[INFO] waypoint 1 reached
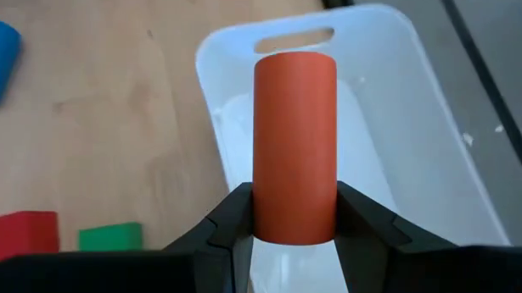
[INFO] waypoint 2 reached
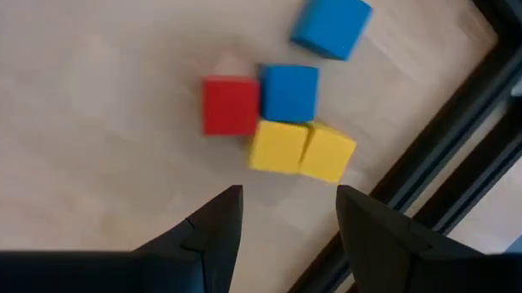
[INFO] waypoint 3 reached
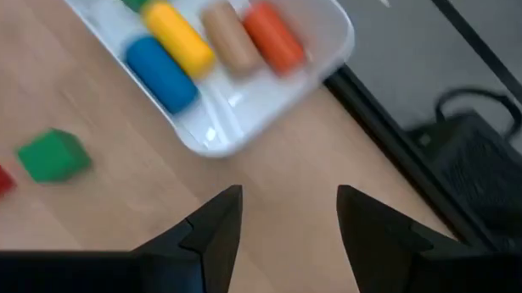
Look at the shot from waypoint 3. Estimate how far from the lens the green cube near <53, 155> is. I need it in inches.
7.9in
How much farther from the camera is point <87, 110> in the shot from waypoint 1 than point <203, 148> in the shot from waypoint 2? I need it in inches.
1.5in
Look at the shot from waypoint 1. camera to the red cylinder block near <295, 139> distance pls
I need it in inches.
3.4in
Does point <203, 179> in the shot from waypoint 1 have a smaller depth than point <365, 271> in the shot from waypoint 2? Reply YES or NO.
NO
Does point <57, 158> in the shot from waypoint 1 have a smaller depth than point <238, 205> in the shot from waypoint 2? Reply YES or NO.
NO
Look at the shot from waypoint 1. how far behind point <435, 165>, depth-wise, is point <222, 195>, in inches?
1.6in
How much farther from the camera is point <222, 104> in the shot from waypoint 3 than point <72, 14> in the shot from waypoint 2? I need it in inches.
4.0in
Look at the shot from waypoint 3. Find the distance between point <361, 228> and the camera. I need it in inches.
3.3in
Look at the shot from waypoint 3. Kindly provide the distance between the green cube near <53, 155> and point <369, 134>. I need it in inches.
10.4in
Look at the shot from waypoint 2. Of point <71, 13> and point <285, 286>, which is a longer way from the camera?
point <285, 286>
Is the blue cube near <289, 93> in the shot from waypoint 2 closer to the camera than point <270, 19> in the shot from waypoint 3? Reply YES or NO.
YES
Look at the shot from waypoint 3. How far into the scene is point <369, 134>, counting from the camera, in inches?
10.3in
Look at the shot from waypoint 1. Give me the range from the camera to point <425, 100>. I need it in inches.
6.7in
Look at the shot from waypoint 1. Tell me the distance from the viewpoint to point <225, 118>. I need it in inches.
8.9in
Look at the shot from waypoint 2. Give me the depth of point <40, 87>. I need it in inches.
6.0in
